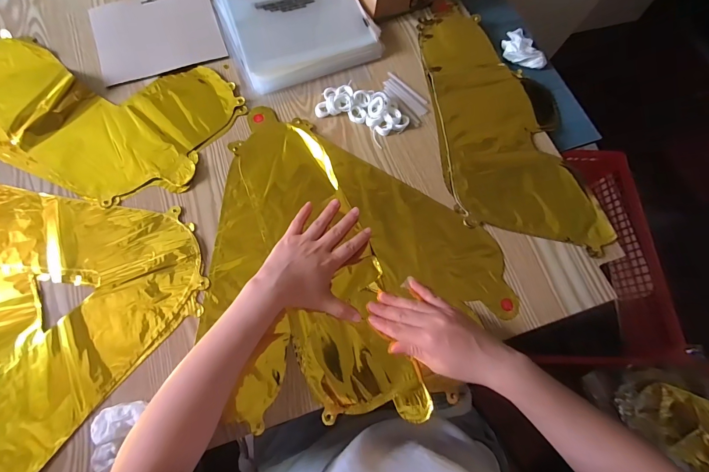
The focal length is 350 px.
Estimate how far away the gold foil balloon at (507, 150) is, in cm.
51.2
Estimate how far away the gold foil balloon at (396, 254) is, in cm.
45.1
